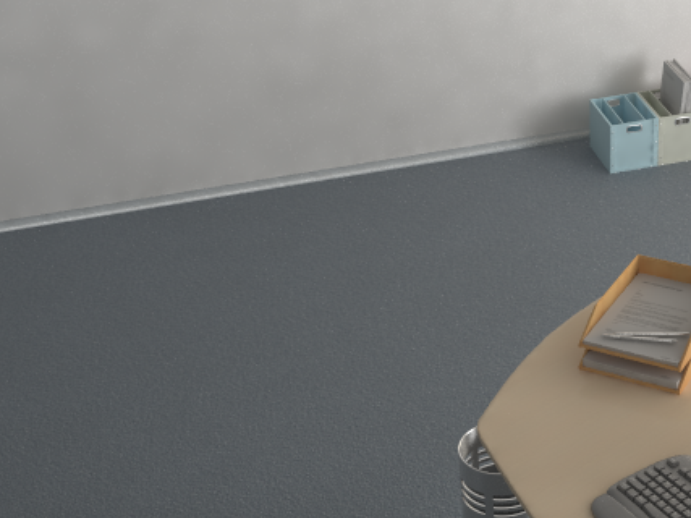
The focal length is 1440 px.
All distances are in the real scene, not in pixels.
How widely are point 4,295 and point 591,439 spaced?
2.74m

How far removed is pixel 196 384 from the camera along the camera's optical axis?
439 centimetres

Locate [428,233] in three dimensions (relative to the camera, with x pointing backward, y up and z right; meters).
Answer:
(-5.05, 0.09, 0.29)

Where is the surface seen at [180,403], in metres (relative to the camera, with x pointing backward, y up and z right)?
(-4.31, -0.43, -0.49)

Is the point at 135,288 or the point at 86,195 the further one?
the point at 86,195

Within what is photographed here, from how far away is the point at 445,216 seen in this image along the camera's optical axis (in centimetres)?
515

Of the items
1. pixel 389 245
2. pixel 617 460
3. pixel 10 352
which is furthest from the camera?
pixel 389 245

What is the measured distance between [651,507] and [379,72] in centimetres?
303

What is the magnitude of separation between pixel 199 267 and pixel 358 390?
974mm

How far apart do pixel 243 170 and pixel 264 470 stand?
1.72 meters

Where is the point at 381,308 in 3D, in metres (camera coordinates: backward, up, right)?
(-4.66, -0.16, 0.12)

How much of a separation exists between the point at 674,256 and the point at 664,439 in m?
2.08

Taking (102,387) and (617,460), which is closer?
(617,460)

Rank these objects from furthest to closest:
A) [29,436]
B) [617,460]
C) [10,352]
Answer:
[10,352]
[29,436]
[617,460]

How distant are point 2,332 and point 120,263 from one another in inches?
20.4

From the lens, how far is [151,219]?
17.5ft

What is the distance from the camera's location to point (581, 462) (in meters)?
2.73

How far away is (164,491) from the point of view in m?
3.95

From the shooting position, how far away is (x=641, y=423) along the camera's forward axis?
111 inches

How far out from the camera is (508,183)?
5.31m

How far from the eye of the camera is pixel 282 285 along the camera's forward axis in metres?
4.84

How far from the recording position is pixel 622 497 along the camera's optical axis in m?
2.60

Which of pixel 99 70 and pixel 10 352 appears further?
pixel 99 70
